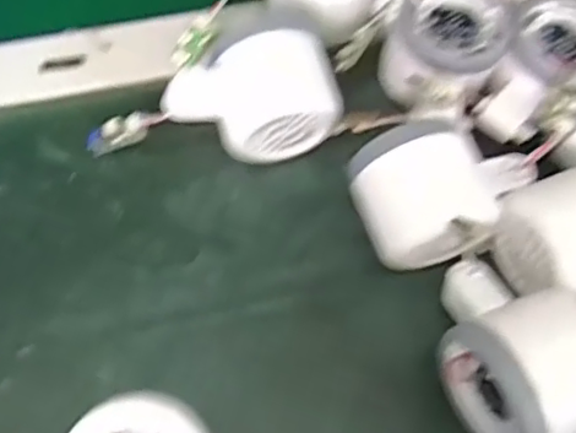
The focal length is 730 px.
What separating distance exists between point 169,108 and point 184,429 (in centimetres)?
15.4

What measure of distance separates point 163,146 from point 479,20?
0.179 meters

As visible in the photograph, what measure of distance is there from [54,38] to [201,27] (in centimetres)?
8.7

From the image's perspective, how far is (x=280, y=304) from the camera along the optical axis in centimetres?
36.0

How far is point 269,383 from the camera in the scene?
0.343 meters

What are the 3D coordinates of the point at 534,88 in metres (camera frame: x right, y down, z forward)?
(0.125, -0.066, 0.376)

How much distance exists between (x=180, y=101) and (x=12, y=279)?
0.118m

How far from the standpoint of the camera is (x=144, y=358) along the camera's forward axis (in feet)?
1.119

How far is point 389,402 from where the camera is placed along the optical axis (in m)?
0.342

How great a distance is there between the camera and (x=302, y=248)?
0.373 m

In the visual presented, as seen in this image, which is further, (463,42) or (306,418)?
(463,42)

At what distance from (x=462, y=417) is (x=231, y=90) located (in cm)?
18.3

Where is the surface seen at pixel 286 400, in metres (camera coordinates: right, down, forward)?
(-0.002, 0.082, 0.340)

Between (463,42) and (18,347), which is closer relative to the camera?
(18,347)

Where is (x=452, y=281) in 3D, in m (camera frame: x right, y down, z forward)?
(0.075, 0.029, 0.348)

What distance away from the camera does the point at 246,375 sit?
0.344 meters

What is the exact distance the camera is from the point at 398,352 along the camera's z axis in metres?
0.350

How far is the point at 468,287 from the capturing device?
340 mm

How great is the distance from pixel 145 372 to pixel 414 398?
0.123 metres

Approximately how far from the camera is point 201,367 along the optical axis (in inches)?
13.49
